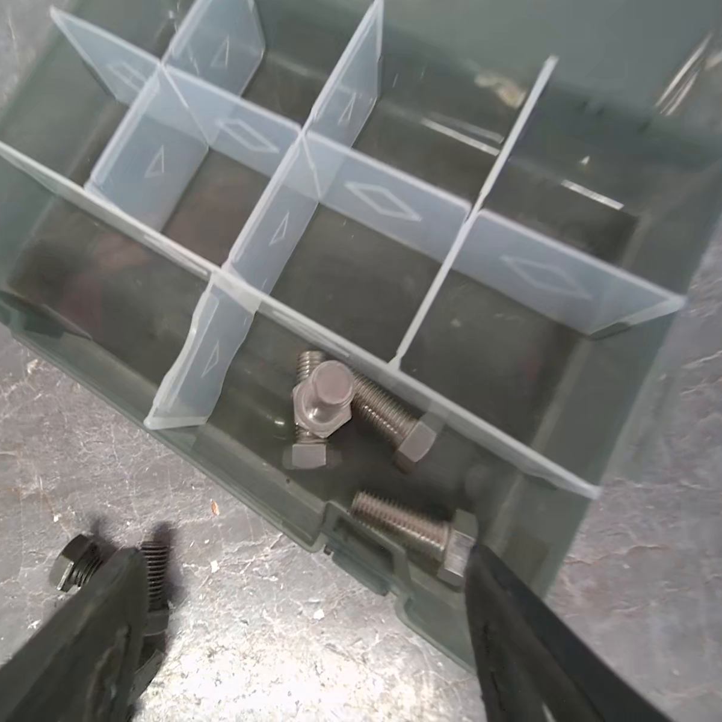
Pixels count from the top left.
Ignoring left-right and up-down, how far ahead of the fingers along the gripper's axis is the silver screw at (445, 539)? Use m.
0.048 m
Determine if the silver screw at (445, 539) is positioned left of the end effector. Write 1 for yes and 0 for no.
0
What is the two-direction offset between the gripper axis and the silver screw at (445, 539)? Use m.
0.057 m right and 0.049 m down
